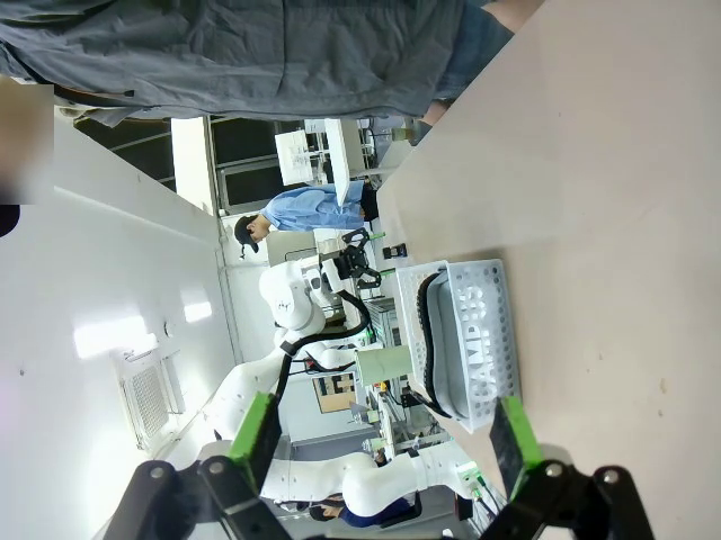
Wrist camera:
Who's farther from the camera here, point [90, 368] or point [479, 393]? Answer in a sentence.
Point [90, 368] is the farther one.
What distance separates point [489, 264] from the camera in m? Answer in a sentence.
The camera is 0.458 meters from point [489, 264].
Which sits further from the lens, point [516, 218] or point [619, 163]? Answer in a sentence.
Point [516, 218] is the more distant one.
I need to know which of point [80, 245] and point [151, 294] is farther from the camera. Tell me briefly.
Farther: point [151, 294]
what is distance between point [516, 218] and point [489, 264]
I need it in m. Tell me briefly.
Straight line: 0.069 meters.
Estimate the distance that separates point [90, 368] and point [479, 393]. I need it in m. Answer in a sentence.
I'd say 2.324 meters.
what's the real distance point [80, 245] to point [619, 163]
I need it in m. Tell me briefly.
Looks like 2.629 meters.
